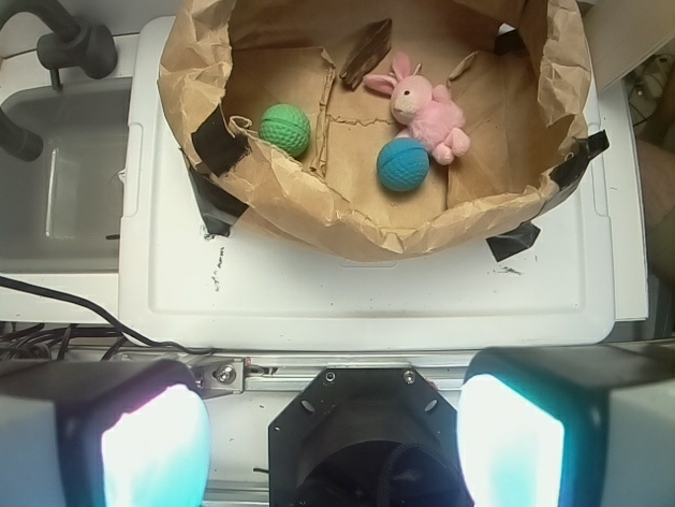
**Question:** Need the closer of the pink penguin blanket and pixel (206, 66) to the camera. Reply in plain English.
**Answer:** I can't find the pink penguin blanket in this picture.

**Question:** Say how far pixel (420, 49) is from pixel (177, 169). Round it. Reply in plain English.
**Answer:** The distance is about 9in.

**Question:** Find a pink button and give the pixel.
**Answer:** This photo doesn't show any pink button.

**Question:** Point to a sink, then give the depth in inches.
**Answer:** (58, 187), 14in

